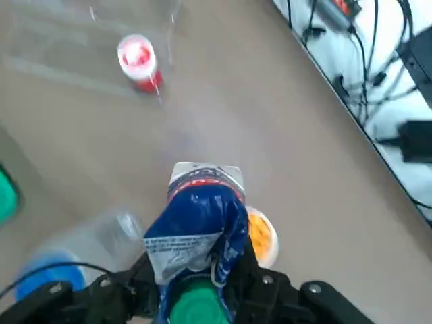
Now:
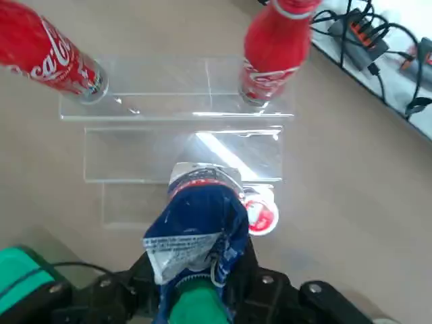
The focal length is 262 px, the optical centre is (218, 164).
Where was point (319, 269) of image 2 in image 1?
[198, 152]
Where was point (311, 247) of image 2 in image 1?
[195, 131]
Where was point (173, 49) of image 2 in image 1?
out of view
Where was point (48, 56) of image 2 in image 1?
out of view
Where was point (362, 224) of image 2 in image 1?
[244, 122]
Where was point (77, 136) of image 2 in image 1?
out of view
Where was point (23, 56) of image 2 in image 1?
out of view
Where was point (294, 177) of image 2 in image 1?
[195, 66]
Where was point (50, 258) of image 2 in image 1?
out of view
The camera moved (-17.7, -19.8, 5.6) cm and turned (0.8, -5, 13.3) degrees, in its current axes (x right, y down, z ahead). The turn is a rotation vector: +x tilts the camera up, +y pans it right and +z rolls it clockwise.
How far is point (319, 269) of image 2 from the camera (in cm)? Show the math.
Same point in image 1: (198, 152)
Lens distortion: small
With the camera's turn undone = (198, 152) rotated by (-0.8, 5, -13.3) degrees = (219, 158)
Shift in y = 158 − 269 = -111 px
Pixels from centre = 158 − 164 = -6 px
Depth = (focal length × move down − pixels from centre × move ahead) / shift = (262 × (-19.8) − (-6) × 5.6) / (-111) = (-5187.6 − (-33.6)) / (-111) = -5154 / (-111) = 46.4 cm
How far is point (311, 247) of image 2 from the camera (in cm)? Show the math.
Same point in image 1: (195, 131)
Lens distortion: small
With the camera's turn undone = (195, 131) rotated by (-0.8, 5, -13.3) degrees = (211, 138)
Shift in y = 138 − 247 = -109 px
Pixels from centre = 138 − 164 = -26 px
Depth = (focal length × move down − pixels from centre × move ahead) / shift = (262 × (-19.8) − (-26) × 5.6) / (-109) = (-5187.6 − (-145.6)) / (-109) = -5042 / (-109) = 46.3 cm
